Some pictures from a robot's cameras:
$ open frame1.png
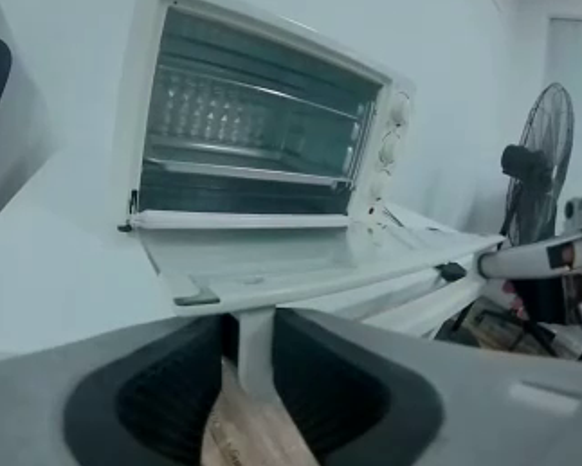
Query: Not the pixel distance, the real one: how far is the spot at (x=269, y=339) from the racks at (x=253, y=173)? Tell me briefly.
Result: About 0.245m apart.
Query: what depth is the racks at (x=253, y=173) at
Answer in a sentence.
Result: It's roughly 0.325m from the lens.
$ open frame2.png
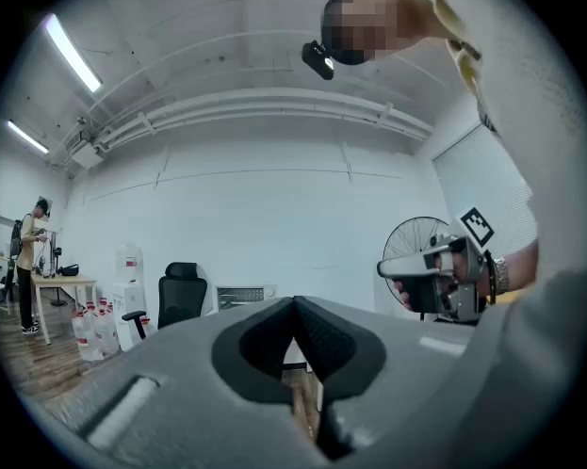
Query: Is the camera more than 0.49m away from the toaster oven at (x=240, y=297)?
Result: yep
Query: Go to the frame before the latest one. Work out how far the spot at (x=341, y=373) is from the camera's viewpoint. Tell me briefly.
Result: Roughly 0.082m.
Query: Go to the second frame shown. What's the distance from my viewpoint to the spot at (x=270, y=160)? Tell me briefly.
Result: Looks like 1.544m.
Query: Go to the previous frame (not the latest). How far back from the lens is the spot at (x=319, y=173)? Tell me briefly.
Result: Roughly 0.468m.
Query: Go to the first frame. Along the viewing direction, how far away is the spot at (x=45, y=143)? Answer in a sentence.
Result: It's roughly 0.463m from the lens.
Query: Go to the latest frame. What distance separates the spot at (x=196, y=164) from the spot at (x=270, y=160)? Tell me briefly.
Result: Close to 0.950m.
